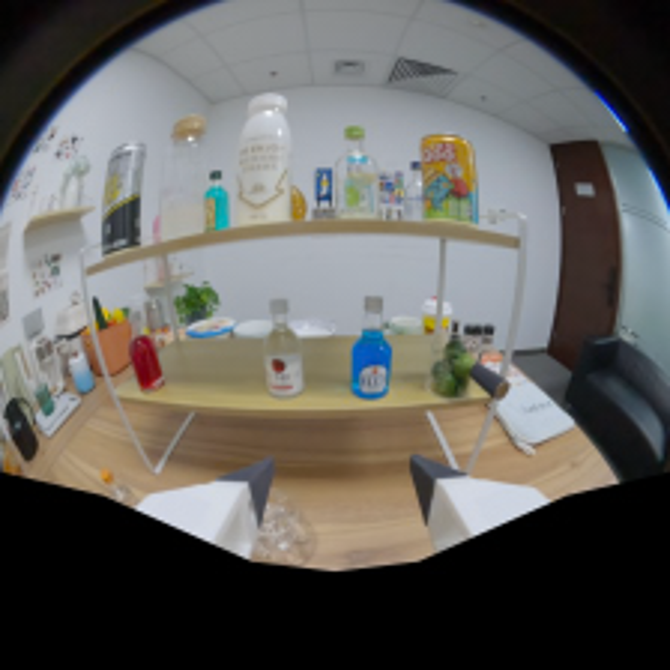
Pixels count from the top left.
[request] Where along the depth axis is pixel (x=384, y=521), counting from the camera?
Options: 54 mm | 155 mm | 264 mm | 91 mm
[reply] 264 mm
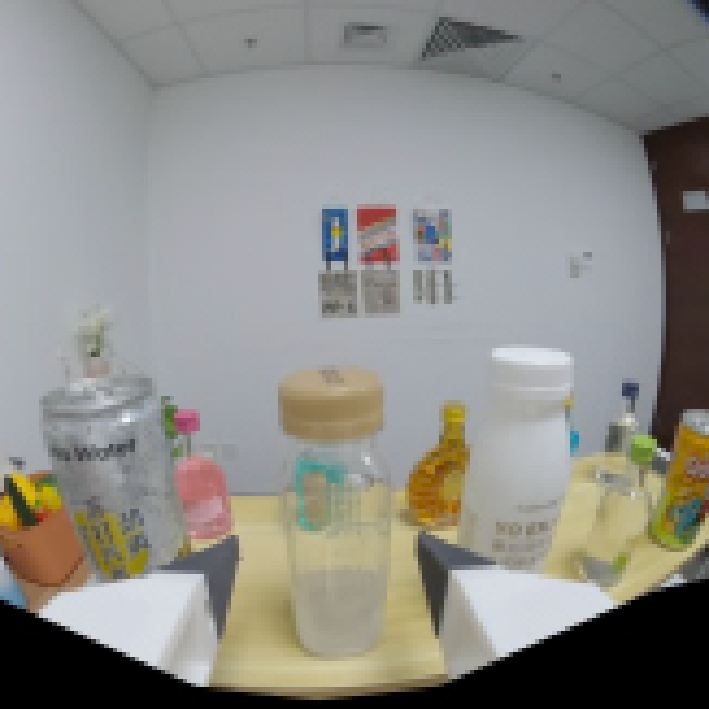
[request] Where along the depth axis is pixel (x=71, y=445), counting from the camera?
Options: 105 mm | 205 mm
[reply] 105 mm
